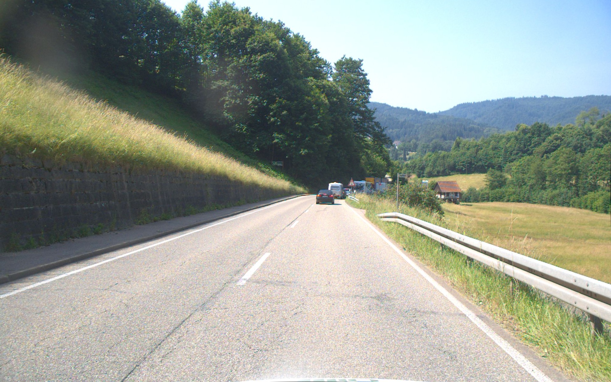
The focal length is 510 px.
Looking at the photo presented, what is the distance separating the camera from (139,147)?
19204mm

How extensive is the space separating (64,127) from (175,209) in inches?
323

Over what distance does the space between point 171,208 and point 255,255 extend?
11.0m

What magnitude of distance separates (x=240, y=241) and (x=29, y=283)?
23.5 ft

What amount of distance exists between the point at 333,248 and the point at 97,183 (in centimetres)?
745

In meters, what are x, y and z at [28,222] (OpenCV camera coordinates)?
(-6.38, 0.74, 11.62)

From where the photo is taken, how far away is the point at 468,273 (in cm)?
829

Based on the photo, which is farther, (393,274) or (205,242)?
(205,242)

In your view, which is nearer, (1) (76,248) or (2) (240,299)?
(2) (240,299)

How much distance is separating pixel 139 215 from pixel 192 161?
365 inches

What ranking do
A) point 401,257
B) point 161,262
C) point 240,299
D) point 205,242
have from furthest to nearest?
point 205,242
point 401,257
point 161,262
point 240,299

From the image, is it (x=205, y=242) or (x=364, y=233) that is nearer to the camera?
(x=205, y=242)

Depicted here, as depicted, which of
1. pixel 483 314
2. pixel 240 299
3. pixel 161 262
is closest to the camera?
pixel 483 314

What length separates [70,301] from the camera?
7033mm

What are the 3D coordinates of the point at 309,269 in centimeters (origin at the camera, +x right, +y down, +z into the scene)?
(-2, 149, 992)

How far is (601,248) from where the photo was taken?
64.1m

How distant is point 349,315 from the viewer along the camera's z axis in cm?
629

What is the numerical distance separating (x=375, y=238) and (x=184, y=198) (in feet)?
38.0

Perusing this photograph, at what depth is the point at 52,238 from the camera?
12.3 meters

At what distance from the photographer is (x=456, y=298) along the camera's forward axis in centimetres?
747

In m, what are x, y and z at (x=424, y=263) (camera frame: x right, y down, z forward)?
(2.42, 1.51, 10.84)

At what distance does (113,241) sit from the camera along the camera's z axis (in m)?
13.4

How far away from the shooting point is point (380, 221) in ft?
69.5
